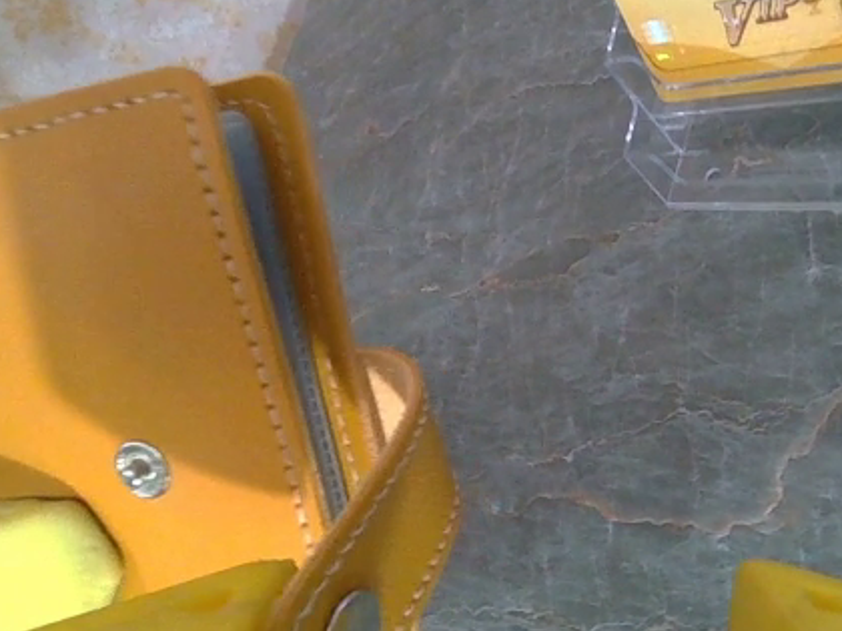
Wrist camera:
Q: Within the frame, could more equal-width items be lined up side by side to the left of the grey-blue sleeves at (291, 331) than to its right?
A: no
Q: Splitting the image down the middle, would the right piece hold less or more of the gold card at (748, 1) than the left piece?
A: more
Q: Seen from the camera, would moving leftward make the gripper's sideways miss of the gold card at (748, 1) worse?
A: yes
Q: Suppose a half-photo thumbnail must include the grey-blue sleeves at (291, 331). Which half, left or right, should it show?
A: left
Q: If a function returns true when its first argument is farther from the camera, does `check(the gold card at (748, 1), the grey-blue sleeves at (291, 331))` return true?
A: yes
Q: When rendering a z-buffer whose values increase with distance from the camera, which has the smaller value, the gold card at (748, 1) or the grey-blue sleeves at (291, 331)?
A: the grey-blue sleeves
